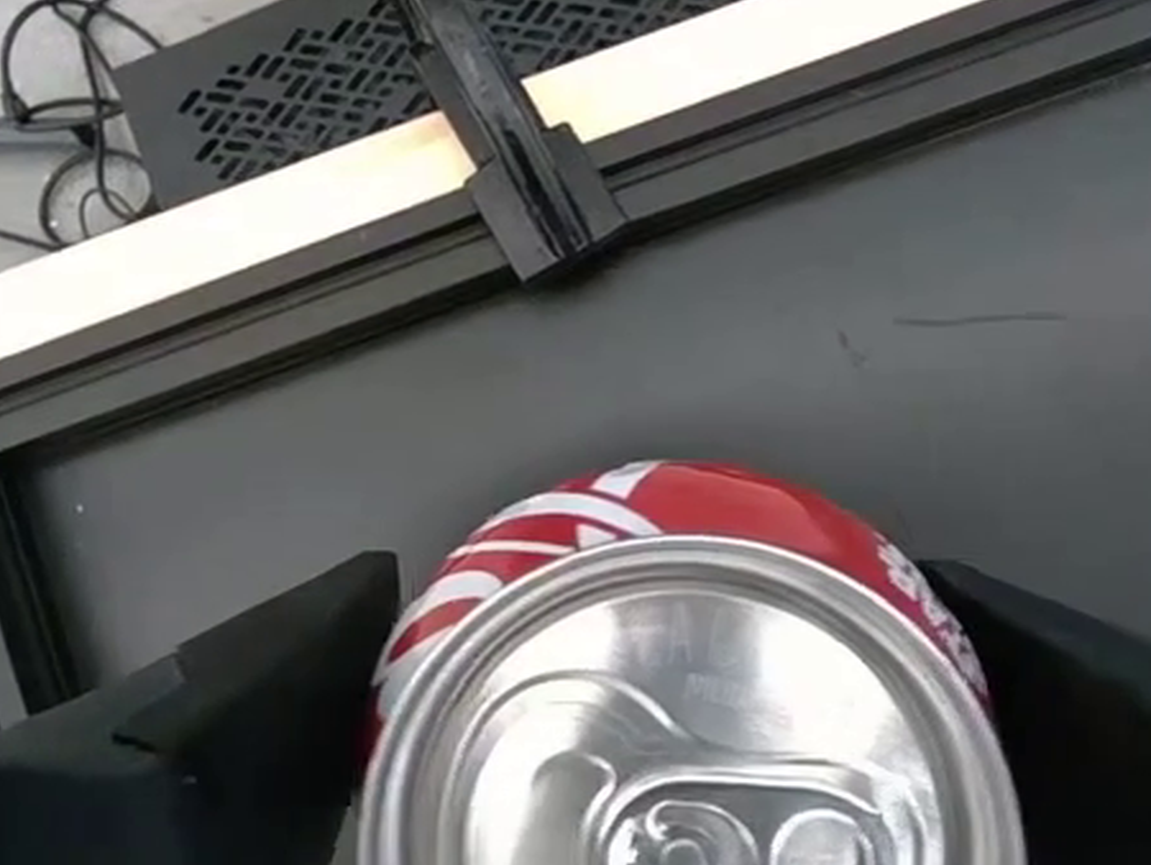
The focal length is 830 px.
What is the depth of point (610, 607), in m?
0.081
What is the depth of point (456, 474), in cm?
20.6
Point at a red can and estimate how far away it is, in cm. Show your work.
Position in the image: (691, 679)
Edge pixels: (377, 685), (983, 685)
Apparent size = 983 - 377 = 606 px
Actual size ≈ 5.9 cm
Depth = focal length × actual size / apparent size = 830 × 5.9 / 606 = 8.1 cm
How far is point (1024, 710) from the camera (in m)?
0.084
